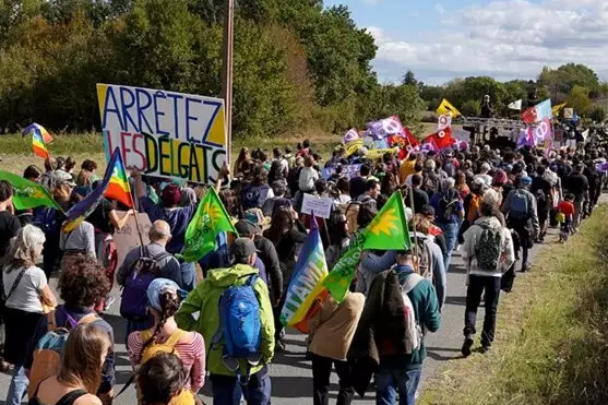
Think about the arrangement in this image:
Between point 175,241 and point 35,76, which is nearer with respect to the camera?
point 175,241

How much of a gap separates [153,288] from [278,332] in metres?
3.97

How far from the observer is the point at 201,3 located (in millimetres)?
62391

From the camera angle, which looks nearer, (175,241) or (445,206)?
(175,241)

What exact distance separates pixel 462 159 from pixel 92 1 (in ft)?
216

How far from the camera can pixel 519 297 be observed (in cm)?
1264

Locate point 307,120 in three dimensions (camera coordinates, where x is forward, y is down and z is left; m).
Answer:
(60.07, -5.78, -0.18)

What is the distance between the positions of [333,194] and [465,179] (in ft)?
8.75

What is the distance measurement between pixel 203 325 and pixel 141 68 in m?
42.5

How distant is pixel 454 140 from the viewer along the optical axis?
920 inches

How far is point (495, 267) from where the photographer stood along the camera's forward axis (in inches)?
364

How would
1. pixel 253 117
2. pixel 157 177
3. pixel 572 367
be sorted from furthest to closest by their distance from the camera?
pixel 253 117 > pixel 157 177 > pixel 572 367

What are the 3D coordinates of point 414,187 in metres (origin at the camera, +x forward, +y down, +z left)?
(12.61, -0.22, -1.62)

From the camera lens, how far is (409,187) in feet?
41.7

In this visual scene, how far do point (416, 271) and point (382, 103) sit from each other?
212ft

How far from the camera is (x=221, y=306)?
5.68 meters

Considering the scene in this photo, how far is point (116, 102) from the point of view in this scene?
1054 centimetres

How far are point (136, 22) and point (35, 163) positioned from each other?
18127 millimetres

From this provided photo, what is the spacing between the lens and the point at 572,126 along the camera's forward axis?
44934 mm

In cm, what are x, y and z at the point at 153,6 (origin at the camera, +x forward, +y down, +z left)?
(4612, -1072, 826)

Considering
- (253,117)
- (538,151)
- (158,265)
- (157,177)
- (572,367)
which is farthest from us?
(253,117)

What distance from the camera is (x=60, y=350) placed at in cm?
446

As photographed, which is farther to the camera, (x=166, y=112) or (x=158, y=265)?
(x=166, y=112)
